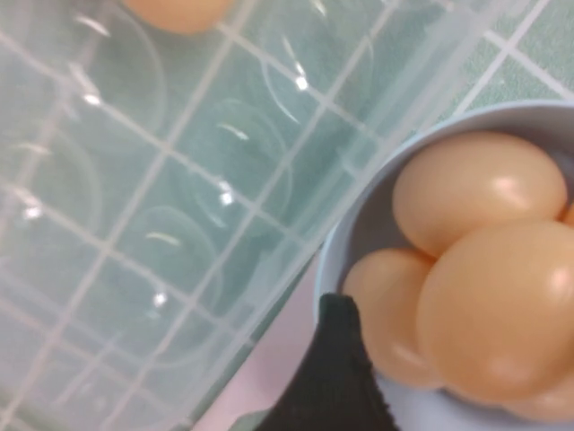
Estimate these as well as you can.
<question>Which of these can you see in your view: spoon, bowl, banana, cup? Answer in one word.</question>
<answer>Bowl</answer>
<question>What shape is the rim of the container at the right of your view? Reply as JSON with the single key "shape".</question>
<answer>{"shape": "round"}</answer>
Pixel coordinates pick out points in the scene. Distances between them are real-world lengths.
<question>how far apart the spot at [262, 249] and the spot at [171, 66]</question>
<answer>7.5 cm</answer>
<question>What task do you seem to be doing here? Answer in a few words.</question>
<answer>Moving eggs between bowl and tray</answer>
<question>how far is it the egg box at pixel [180, 225] to the spot at pixel [502, 306]</question>
<answer>12.4 cm</answer>
